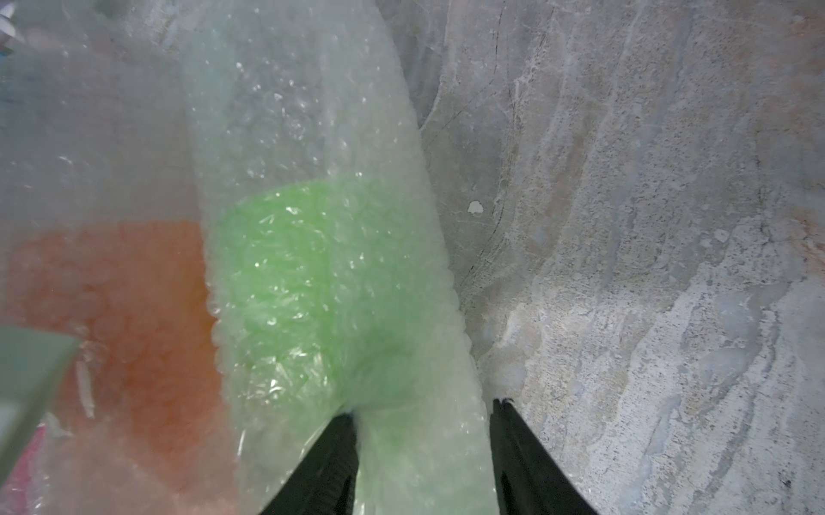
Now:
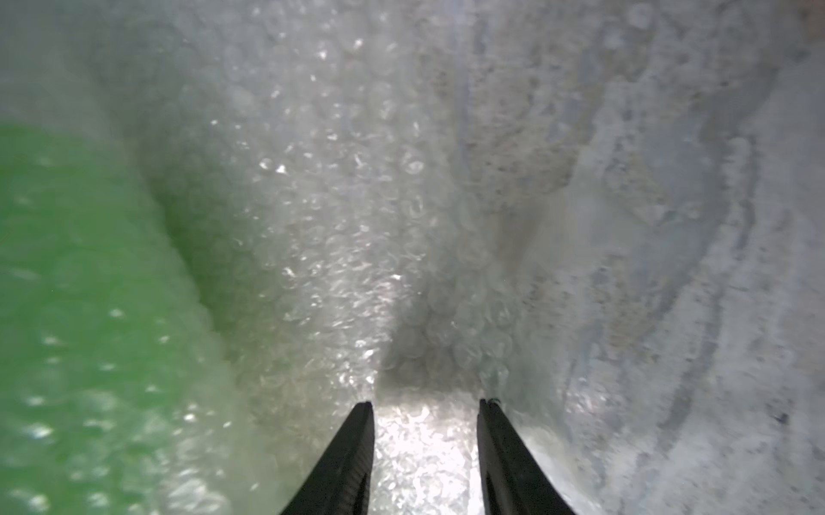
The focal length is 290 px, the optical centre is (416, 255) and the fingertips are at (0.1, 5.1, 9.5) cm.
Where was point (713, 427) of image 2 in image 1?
[744, 480]
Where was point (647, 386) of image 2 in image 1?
[705, 445]
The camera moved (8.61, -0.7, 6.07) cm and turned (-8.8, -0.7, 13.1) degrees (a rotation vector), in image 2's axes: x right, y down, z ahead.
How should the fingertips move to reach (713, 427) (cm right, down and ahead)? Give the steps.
Match in image 1: (744, 480)
Lens distortion: small, but non-square pixels can throw off triangulation
Depth by eye ~ 8.5 cm
Right of the camera ~ 8.7 cm
Down from the camera ~ 4.7 cm
From the fingertips = (right, down, depth) - fingertips = (8.7, 4.7, 8.5) - (0.1, 5.1, 9.5) = (8.6, -0.4, -1.0) cm
Would closing now pinch that exact spot? no
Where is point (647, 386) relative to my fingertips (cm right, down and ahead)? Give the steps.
Match in image 1: (705, 445)
Lens distortion: small
Corrected for the turn = (705, 445) rotated by (8.8, 0.7, -13.1) degrees = (721, 325)
Parallax in x = 721 - 647 = 74 px
Pixels from centre = 721 - 416 = 305 px
Depth = (focal length * move right - pixels from centre * move ahead) / parallax = (290 * 8.61 - 305 * 6.07) / 74 = (2496.9 - 1851.35) / 74 = 645.55 / 74 = 8.7 cm
Right of the camera ~ 6.9 cm
Down from the camera ~ 3.7 cm
From the fingertips = (right, down, depth) - fingertips = (6.9, 3.7, 8.7) - (0.1, 5.1, 9.5) = (6.8, -1.4, -0.8) cm
Would closing now pinch that exact spot? no
